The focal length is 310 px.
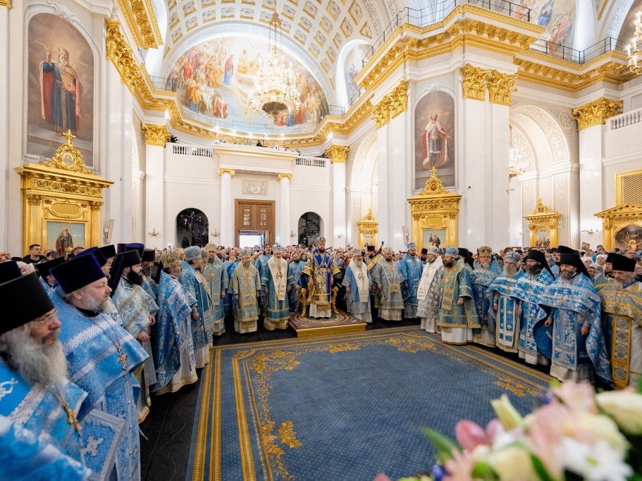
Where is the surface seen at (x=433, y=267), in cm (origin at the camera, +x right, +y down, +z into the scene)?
(250, 62, 700)

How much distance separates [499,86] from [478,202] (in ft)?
15.1

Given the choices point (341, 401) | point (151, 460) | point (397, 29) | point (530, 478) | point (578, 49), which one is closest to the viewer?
point (530, 478)

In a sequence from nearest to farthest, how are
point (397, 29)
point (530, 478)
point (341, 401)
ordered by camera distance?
point (530, 478) < point (341, 401) < point (397, 29)

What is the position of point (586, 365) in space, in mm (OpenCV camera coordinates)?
(3655, 1720, 4349)

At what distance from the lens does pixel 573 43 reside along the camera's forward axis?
1525cm

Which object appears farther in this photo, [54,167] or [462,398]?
[54,167]

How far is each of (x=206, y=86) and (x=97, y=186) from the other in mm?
14485

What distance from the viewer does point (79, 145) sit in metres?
8.44

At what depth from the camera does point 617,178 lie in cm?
1349

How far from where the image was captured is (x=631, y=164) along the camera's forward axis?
13.1 metres

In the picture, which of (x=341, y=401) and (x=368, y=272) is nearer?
(x=341, y=401)

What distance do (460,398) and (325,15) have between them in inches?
814

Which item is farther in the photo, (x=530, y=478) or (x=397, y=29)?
(x=397, y=29)

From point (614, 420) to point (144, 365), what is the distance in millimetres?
4259

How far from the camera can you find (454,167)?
38.4 ft

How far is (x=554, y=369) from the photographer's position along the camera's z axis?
4.59 m

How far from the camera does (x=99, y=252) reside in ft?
9.27

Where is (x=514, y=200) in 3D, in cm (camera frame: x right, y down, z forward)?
(1101, -228, 1789)

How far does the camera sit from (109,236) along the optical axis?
9084mm

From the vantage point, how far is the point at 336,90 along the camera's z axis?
793 inches

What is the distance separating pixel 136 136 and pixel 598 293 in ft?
56.8

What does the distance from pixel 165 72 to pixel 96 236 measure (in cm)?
1309
